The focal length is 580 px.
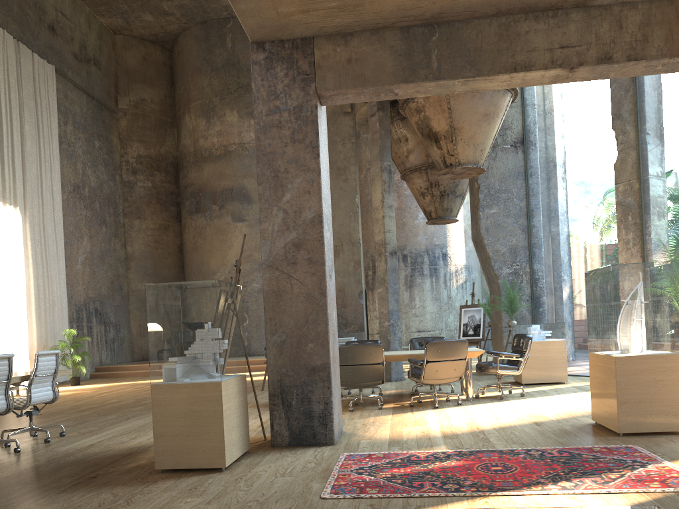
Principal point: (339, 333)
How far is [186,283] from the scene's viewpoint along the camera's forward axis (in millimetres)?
38047

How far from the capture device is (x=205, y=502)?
385 cm

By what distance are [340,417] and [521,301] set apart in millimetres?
6763

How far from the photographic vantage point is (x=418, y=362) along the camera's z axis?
756 cm

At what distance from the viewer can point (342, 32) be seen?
214 inches

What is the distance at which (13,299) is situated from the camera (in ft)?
45.1

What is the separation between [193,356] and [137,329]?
889 cm

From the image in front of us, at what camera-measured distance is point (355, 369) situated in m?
7.60

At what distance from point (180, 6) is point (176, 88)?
282 cm

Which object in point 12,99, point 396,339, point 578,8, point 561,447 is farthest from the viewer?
point 12,99

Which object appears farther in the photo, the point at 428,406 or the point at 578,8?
the point at 428,406

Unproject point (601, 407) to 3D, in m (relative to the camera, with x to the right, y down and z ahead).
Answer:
(2.54, 0.72, 5.65)

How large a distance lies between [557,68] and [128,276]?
1739 centimetres

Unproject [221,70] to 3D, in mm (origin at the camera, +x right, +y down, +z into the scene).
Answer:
(-3896, -8699, 19289)

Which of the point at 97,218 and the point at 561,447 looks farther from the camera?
the point at 97,218

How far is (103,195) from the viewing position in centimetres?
1859

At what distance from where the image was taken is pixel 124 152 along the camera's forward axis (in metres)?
20.0

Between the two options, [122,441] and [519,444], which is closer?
[519,444]

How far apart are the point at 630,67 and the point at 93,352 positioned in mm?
16144

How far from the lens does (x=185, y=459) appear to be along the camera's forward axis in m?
4.70

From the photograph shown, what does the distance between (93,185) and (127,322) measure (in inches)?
181

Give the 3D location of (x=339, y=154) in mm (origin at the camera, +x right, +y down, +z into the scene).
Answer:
(7, -3807, 12422)

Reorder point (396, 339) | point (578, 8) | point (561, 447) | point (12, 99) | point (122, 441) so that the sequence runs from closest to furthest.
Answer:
point (561, 447), point (578, 8), point (122, 441), point (396, 339), point (12, 99)
